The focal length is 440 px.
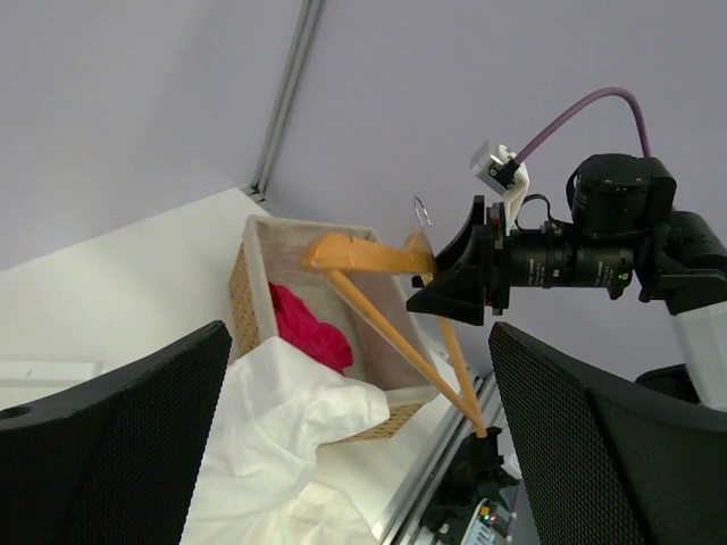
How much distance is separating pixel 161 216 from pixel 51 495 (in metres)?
0.942

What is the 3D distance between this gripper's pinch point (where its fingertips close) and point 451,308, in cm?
30.3

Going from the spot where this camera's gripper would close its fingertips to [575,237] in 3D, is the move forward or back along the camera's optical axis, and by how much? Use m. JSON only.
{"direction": "forward", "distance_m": 0.242}

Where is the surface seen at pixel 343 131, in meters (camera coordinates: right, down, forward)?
(-0.047, -0.313, 0.952)

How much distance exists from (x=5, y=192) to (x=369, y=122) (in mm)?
628

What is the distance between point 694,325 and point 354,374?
0.551 meters

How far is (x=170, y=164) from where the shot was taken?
85.0 cm

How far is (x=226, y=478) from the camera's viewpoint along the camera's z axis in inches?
20.95

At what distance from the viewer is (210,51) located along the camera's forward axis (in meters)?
0.746

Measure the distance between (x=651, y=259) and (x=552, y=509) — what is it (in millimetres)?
345

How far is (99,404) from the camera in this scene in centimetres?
7.9

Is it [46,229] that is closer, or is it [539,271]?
[539,271]

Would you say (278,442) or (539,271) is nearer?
(539,271)

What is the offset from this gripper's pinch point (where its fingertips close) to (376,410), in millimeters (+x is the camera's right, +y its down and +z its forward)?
(17, 160, 443)

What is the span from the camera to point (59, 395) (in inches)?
3.27

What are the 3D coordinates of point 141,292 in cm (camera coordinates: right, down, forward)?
(-39.3, 2.8, 77.4)

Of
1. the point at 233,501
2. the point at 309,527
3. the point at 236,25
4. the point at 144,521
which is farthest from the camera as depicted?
the point at 236,25

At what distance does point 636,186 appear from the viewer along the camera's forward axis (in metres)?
0.342

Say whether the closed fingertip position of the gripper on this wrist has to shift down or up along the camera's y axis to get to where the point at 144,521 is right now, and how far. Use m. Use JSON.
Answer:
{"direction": "down", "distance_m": 0.032}

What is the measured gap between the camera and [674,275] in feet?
1.191

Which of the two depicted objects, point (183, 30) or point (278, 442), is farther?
point (183, 30)

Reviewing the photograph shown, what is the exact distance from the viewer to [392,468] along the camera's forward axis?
2.417 feet

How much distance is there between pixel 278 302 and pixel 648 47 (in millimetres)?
706

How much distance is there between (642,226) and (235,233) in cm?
78.9

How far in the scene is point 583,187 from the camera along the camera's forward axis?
1.191 feet

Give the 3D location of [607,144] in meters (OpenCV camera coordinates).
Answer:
(0.391, -0.213, 0.709)

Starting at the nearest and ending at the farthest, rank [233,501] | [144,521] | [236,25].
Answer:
[144,521]
[233,501]
[236,25]
